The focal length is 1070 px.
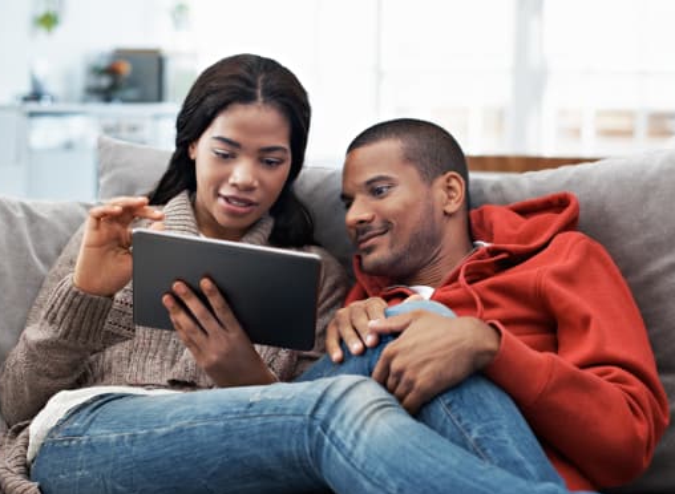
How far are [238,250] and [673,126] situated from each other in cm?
517

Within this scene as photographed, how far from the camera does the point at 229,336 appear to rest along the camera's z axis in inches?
59.8

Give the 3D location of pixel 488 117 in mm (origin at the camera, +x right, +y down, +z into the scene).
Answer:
(919, -789, 6480)

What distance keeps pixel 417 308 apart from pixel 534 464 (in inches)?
12.4

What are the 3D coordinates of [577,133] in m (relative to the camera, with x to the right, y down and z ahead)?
(1.43, -0.68, 6.31)

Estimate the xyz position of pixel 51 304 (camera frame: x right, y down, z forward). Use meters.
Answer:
(-0.42, 0.09, 1.59)

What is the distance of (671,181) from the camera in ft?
5.78

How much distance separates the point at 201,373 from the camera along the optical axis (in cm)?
168

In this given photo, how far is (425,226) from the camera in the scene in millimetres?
1800

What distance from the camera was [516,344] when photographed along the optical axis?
1432mm

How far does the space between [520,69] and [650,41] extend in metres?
0.76

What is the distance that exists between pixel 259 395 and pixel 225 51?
5.81 meters

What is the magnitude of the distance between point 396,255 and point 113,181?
0.61 m

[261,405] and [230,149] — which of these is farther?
[230,149]

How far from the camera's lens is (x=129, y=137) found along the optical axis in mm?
6334

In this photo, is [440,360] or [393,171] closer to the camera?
[440,360]

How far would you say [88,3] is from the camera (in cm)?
660

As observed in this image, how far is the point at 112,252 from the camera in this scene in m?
1.61

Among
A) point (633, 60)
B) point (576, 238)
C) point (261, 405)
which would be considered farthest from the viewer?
point (633, 60)

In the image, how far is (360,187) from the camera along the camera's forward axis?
71.9 inches

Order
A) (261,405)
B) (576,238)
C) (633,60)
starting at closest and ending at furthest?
(261,405), (576,238), (633,60)

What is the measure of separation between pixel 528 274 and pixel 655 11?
494 cm

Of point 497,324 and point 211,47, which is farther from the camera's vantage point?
point 211,47
